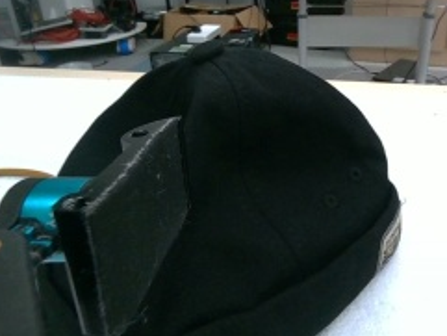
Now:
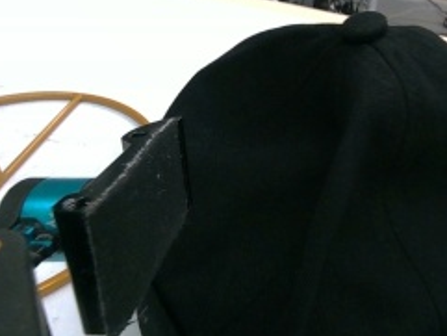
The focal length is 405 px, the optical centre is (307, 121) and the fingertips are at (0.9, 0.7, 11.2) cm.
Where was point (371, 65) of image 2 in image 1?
[208, 73]
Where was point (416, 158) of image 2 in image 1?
[259, 140]
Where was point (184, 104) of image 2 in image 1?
[82, 148]
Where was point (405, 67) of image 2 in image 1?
[234, 71]
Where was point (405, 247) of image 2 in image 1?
[265, 213]
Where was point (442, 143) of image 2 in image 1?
[278, 126]
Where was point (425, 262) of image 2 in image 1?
[284, 223]
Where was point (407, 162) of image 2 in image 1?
[252, 143]
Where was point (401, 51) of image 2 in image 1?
[233, 62]
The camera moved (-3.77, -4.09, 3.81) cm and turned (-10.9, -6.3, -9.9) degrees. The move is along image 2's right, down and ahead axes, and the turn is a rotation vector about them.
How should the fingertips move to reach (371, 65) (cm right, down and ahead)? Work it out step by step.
Match in image 1: (208, 73)
Lens distortion: small
With the camera's turn undone = (208, 73) rotated by (10.9, 6.3, 9.9) degrees = (267, -19)
Shift in x = 267 - 371 = -104 px
Pixels from centre = 267 - 307 = -40 px
Depth = (focal length * move right - pixels from centre * move ahead) / shift = (405 * (-3.77) - (-40) * 3.81) / (-104) = (-1526.85 - (-152.4)) / (-104) = -1374.45 / (-104) = 13.2 cm
Right of the camera = (x - centre x) * depth / focal length = (371 - 307) * 13.2 / 405 = 2.1 cm
Down from the camera = (y - centre y) * depth / focal length = (65 - 121) * 13.2 / 405 = -1.8 cm
Offset = (right, down, depth) - fingertips = (2.1, -1.8, 13.2) - (0.9, 0.7, 11.2) = (1.2, -2.5, 2.0) cm
Would the fingertips close on that exact spot? no
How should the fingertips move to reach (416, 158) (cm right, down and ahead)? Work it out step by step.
Match in image 1: (259, 140)
Lens distortion: small
With the camera's turn undone = (259, 140) rotated by (10.9, 6.3, 9.9) degrees = (308, 58)
Shift in x = 308 - 416 = -108 px
Pixels from centre = 308 - 307 = 1 px
Depth = (focal length * move right - pixels from centre * move ahead) / shift = (405 * (-3.77) - 1 * 3.81) / (-108) = (-1526.85 - 3.81) / (-108) = -1530.66 / (-108) = 14.2 cm
Right of the camera = (x - centre x) * depth / focal length = (416 - 307) * 14.2 / 405 = 3.8 cm
Down from the camera = (y - centre y) * depth / focal length = (158 - 121) * 14.2 / 405 = 1.3 cm
Offset = (right, down, depth) - fingertips = (3.8, 1.3, 14.2) - (0.9, 0.7, 11.2) = (2.9, 0.6, 3.0) cm
Would the fingertips close on that exact spot? no
